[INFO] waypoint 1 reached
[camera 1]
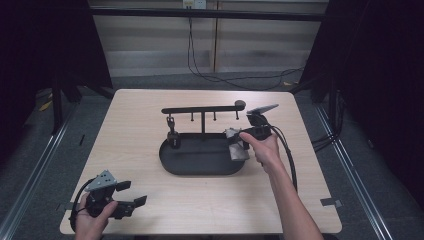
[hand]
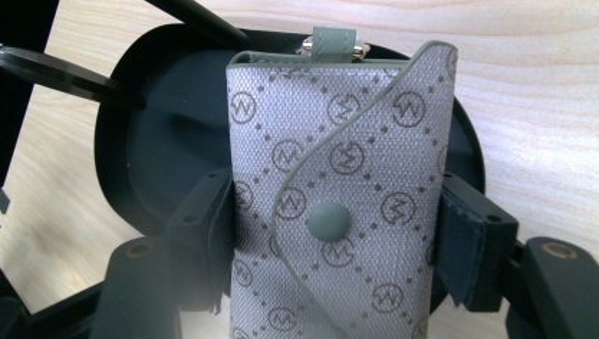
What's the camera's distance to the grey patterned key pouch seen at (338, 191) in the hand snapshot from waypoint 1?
About 7.6 cm

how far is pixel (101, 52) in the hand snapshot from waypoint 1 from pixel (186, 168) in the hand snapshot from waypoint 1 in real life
About 19.3 cm

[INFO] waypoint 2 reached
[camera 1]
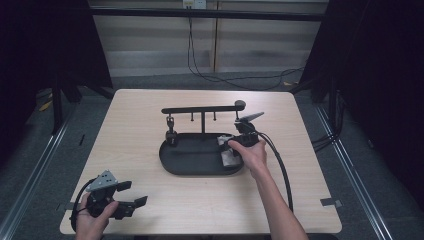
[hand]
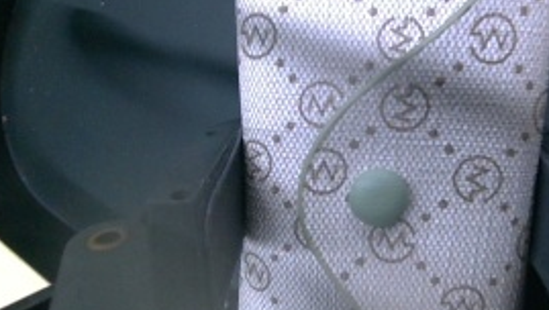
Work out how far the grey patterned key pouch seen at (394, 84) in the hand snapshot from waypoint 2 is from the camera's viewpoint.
About 7.2 cm

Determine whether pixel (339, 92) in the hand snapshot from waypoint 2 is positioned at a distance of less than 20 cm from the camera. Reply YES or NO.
YES

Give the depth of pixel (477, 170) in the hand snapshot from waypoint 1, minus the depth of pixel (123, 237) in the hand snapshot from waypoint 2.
7.4 cm

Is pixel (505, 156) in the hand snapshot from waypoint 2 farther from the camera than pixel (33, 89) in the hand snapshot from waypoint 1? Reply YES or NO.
NO

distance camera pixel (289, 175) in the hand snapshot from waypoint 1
About 7.6 cm

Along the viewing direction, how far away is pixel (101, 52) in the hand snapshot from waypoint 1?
About 32.9 cm

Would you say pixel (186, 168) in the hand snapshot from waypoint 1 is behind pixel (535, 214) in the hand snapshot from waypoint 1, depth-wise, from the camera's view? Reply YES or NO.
YES

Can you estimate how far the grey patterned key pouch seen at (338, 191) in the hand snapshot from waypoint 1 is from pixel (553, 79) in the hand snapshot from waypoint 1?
About 12.9 cm

